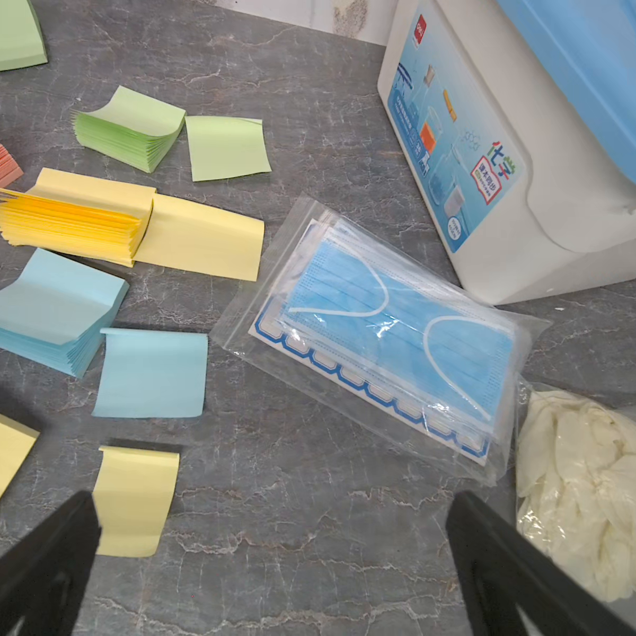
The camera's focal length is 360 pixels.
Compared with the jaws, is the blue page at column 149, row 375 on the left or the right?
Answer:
left
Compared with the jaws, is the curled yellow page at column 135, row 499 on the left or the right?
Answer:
left
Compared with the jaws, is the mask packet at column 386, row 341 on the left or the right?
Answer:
right
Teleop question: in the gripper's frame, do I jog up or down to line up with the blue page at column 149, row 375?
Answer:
down
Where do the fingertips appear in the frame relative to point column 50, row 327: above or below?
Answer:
below
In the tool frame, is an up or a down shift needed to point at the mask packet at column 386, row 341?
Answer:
down
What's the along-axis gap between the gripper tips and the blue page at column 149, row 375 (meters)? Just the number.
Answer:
0.162
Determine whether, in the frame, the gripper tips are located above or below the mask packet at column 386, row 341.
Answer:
below
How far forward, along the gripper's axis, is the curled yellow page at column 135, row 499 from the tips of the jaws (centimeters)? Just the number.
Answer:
10.0
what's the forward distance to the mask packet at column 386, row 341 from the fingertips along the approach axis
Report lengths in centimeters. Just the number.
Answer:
18.9
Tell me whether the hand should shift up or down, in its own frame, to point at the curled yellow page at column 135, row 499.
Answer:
down
